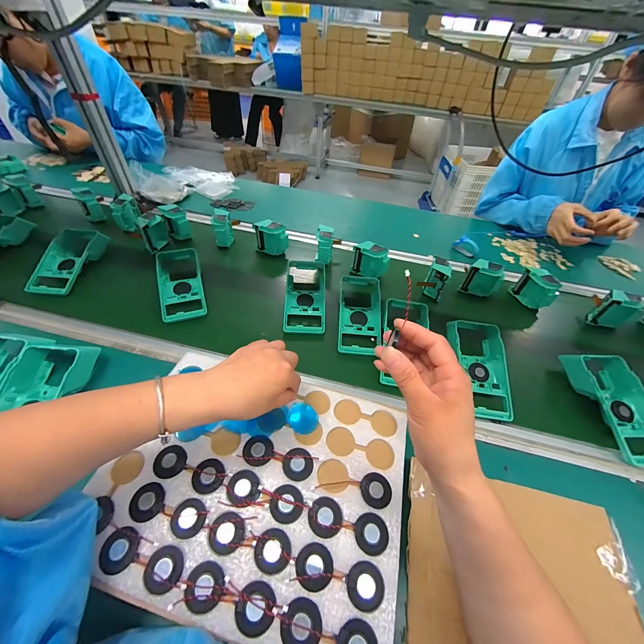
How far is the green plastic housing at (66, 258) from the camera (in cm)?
62.5
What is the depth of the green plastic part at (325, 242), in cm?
69.3
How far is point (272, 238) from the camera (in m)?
0.707
